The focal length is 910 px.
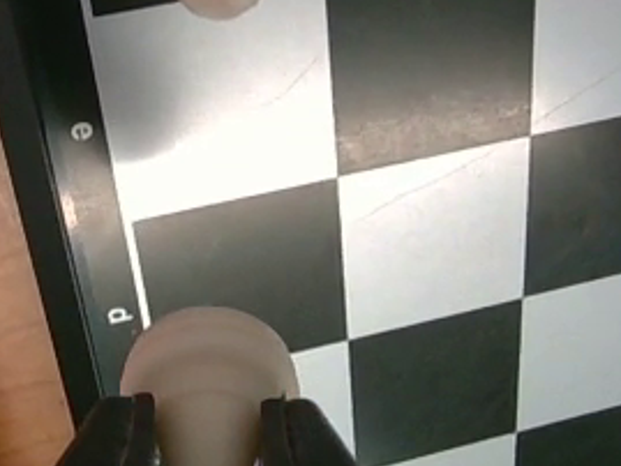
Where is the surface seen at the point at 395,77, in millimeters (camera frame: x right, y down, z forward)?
(12, -23, 132)

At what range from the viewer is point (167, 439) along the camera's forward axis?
97 mm

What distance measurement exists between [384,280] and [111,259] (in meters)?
0.045

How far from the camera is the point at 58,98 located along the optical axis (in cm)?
11.8

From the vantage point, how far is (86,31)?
4.48 inches

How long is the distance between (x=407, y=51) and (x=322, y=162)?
2.0 cm

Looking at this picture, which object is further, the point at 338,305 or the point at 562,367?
the point at 562,367

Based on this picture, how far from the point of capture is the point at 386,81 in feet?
0.432

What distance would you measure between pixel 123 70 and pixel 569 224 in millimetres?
80

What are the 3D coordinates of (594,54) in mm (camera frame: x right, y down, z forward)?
(43, -27, 140)

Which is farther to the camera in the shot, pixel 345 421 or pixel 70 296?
pixel 345 421

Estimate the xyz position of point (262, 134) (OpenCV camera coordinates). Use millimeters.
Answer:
(-7, -14, 130)

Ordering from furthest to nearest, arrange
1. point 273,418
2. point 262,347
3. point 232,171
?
point 232,171
point 262,347
point 273,418

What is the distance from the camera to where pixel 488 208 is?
0.149 m

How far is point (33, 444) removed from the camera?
0.167 m

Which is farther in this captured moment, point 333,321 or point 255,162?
point 333,321

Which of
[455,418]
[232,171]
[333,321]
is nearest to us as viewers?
[232,171]

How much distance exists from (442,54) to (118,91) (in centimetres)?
4.7

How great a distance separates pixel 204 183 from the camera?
0.131 m

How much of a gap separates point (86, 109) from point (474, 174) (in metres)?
0.062

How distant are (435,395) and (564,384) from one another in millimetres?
26

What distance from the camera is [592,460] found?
0.623ft

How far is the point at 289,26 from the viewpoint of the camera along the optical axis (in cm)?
12.2
